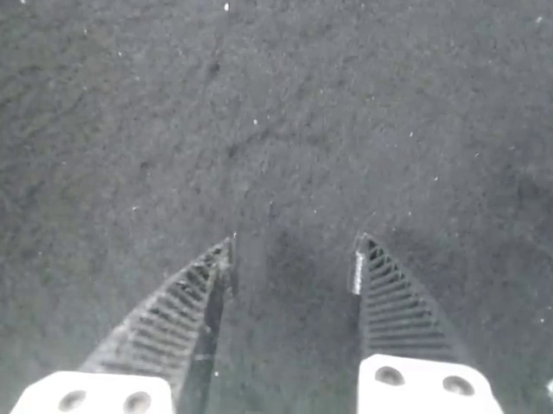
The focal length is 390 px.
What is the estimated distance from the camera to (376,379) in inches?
2.98

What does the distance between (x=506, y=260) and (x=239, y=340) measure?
0.338 feet

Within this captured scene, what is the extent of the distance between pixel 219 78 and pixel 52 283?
0.313 ft

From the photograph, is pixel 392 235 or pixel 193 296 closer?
pixel 193 296

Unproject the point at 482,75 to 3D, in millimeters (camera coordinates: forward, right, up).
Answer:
(150, 81, 48)

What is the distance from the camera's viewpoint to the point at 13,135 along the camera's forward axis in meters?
0.143

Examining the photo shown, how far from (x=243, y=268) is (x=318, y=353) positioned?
4.1 cm

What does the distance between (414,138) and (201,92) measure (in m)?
0.081

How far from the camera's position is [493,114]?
150 millimetres

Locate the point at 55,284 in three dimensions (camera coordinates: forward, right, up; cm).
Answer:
(14.1, -7.7, -3.0)

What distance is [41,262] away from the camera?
0.463ft

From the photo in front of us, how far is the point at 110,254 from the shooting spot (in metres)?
0.142

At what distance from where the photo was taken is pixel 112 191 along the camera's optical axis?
0.470 ft

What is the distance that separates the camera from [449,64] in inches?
5.91

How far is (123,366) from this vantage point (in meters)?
0.081

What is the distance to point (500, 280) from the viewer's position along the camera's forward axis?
14.6cm

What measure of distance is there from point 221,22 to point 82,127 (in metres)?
0.064

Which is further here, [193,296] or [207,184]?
[207,184]

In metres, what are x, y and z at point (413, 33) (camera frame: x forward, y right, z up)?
(0.150, 0.054, 0.064)

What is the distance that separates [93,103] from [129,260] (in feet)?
0.194

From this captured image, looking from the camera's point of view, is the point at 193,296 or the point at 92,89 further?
the point at 92,89
